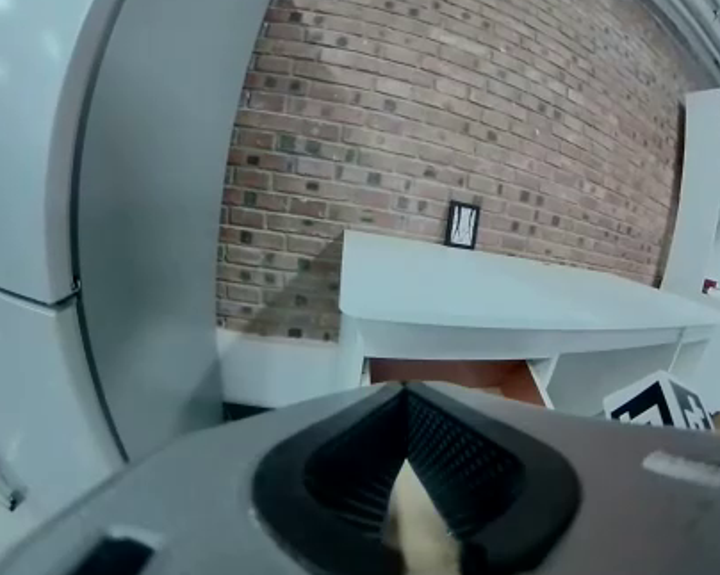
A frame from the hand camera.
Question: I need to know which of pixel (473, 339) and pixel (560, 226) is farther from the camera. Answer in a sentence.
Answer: Pixel (560, 226) is further away.

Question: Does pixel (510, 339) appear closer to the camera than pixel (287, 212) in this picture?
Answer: Yes

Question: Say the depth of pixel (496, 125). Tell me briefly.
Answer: Maybe 29.0 inches.

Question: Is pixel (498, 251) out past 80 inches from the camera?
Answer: No

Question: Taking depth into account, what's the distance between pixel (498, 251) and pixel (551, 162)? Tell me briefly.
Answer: Looks like 16.4 inches.

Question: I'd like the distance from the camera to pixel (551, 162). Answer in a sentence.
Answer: Pixel (551, 162) sits about 31.0 inches away.

